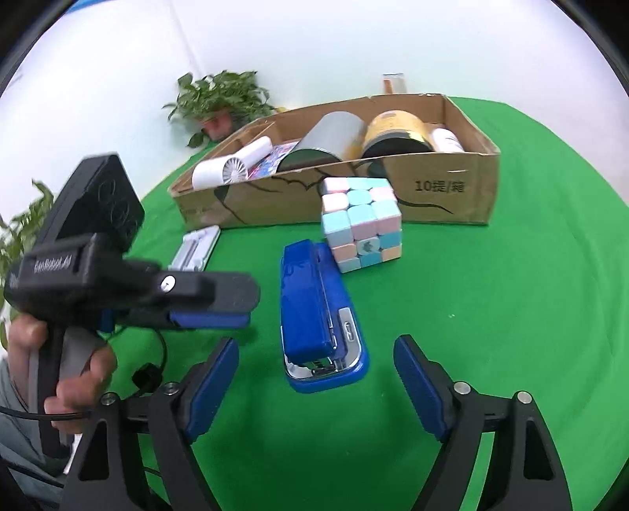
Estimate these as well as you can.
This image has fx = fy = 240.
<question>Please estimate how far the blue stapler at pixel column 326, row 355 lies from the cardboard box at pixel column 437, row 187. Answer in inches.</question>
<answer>6.8</answer>
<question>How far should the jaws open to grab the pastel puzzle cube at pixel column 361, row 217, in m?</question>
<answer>0.063</answer>
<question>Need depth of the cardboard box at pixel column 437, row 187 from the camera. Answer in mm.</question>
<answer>187</answer>
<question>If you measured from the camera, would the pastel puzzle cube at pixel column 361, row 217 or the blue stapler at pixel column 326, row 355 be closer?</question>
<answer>blue stapler</answer>
